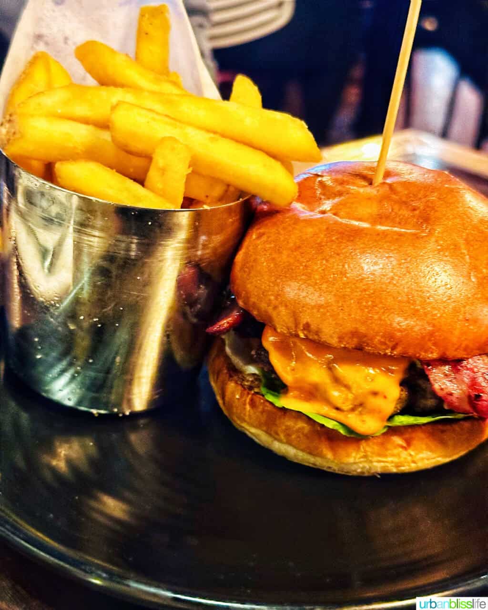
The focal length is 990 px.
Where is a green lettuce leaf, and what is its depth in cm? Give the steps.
Position in the image: (344, 429)
Endpoints: (262, 394), (469, 416)
Apparent span = √((469 - 262)² + (416 - 394)²) = 208 px
Real span ≈ 7.6 cm
Distance from the camera = focal length · real span / apparent span = 990 · 7.6 / 208 = 36.2 cm
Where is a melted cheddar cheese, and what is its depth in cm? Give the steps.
Position in the image: (337, 381)
Endpoints: (262, 342), (395, 403)
Apparent span = √((395 - 262)² + (403 - 342)²) = 146 px
Real span ≈ 5.2 cm
Distance from the camera = focal length · real span / apparent span = 990 · 5.2 / 146 = 35.3 cm
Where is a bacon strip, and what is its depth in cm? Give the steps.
Position in the image: (228, 319)
Endpoints: (210, 334), (241, 307)
Apparent span = √((241 - 210)² + (334 - 307)²) = 41 px
Real span ≈ 1.5 cm
Distance from the camera = focal length · real span / apparent span = 990 · 1.5 / 41 = 36.2 cm
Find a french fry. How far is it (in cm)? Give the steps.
Position in the image: (187, 111)
Endpoints: (21, 104), (311, 136)
Apparent span = √((311 - 21)² + (136 - 104)²) = 292 px
Real span ≈ 9.7 cm
Distance from the camera = focal length · real span / apparent span = 990 · 9.7 / 292 = 32.9 cm
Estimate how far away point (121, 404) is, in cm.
36.9
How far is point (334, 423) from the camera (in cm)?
35.5
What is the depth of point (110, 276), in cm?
33.8
